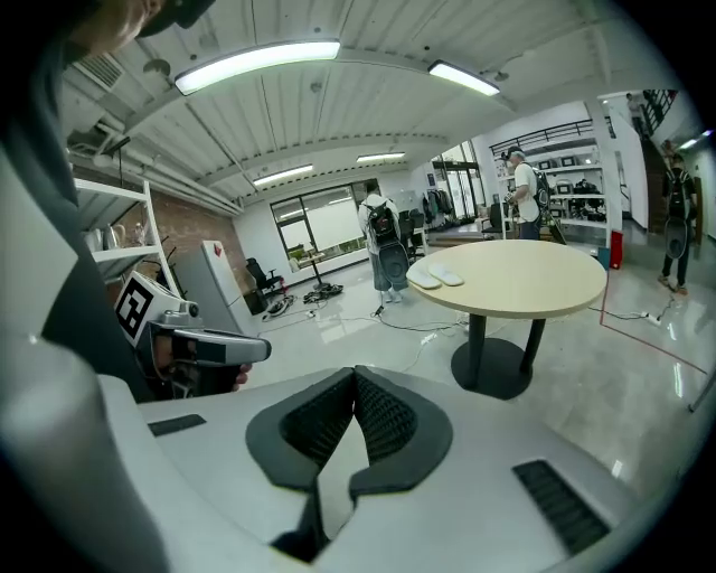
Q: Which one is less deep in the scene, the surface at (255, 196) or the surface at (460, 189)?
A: the surface at (255, 196)
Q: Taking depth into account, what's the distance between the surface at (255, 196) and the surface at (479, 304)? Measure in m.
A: 5.32 meters
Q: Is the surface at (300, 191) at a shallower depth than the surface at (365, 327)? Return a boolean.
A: false
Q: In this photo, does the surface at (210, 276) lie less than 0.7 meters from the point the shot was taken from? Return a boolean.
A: false
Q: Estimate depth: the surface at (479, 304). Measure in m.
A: 0.44 meters
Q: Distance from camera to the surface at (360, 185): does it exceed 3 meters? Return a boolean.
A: true
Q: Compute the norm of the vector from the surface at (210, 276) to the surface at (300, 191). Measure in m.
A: 3.87 meters
